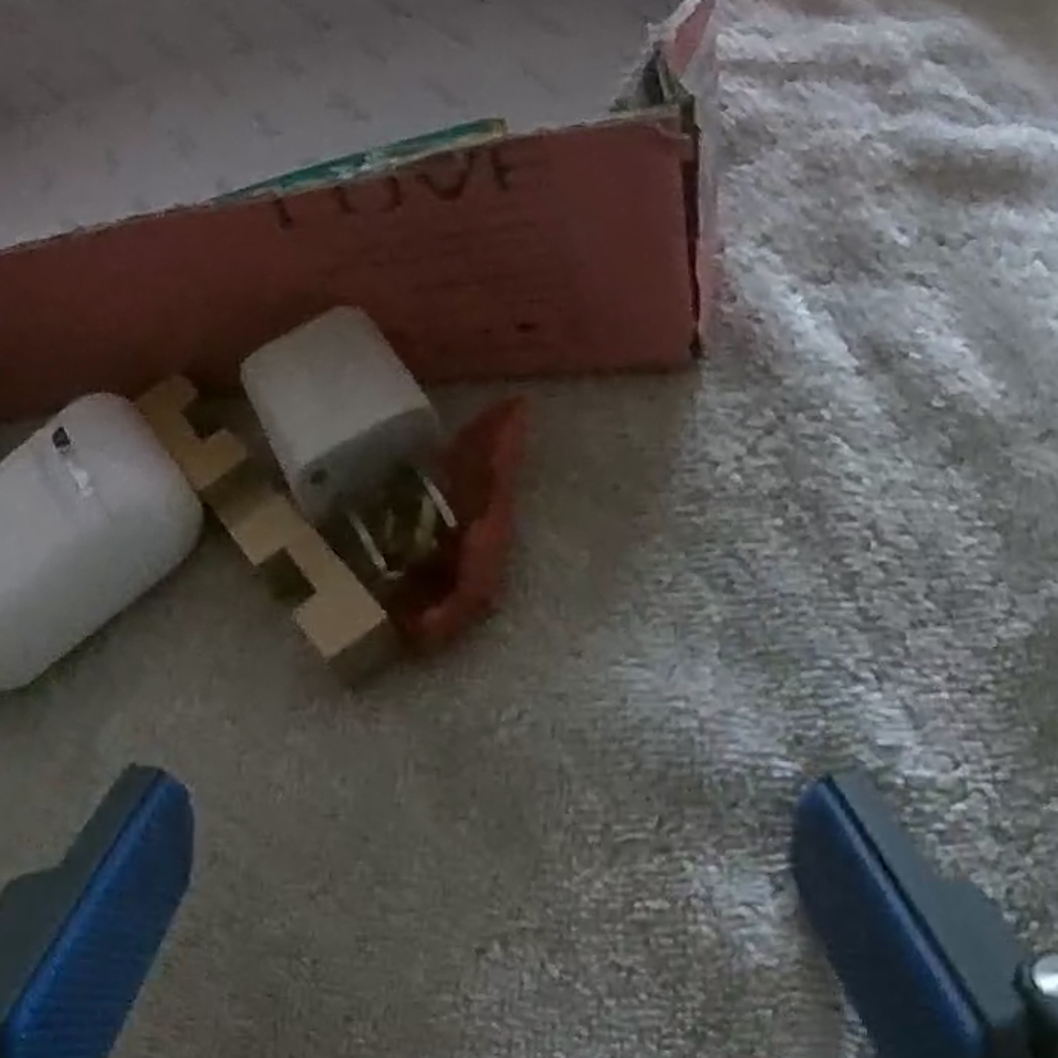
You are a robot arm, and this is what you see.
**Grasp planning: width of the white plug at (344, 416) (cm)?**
2.4 centimetres

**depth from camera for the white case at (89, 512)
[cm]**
14.6 centimetres

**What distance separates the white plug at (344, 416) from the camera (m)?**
0.140 metres

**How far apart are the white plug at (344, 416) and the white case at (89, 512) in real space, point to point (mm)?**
47 millimetres

